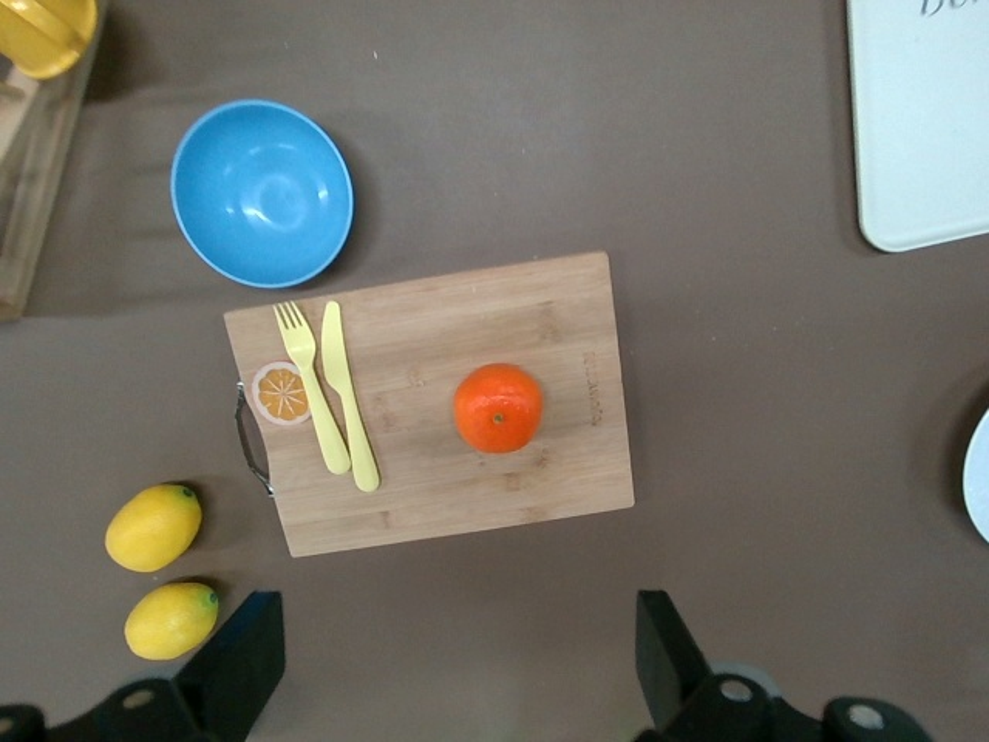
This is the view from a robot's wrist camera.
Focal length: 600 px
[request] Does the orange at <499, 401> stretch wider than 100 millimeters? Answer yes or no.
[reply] no
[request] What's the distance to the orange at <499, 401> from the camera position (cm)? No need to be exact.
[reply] 47 centimeters
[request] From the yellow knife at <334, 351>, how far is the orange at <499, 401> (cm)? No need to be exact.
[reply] 15 centimeters
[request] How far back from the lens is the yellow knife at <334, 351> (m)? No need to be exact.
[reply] 0.51 meters
